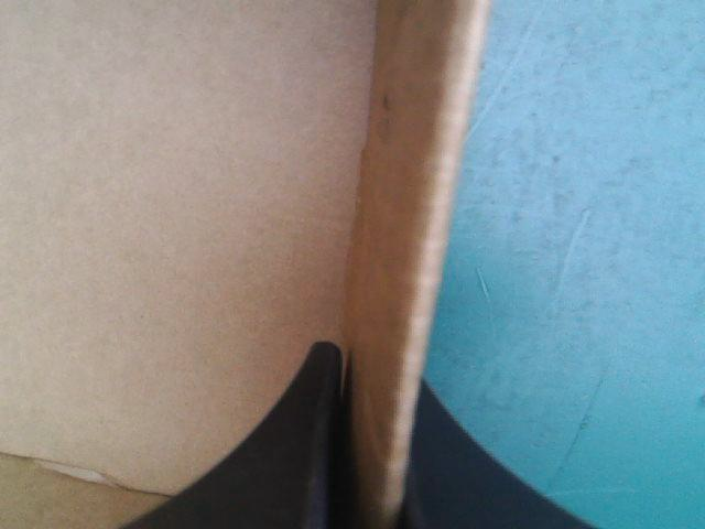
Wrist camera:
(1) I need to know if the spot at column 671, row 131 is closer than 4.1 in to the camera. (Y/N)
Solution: N
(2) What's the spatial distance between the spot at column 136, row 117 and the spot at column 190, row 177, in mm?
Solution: 22 mm
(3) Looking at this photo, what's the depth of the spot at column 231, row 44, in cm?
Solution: 15.0 cm
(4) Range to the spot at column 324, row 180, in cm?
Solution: 15.4 cm
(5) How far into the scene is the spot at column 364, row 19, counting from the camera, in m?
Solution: 0.147 m
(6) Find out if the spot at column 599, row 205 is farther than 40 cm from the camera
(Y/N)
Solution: N
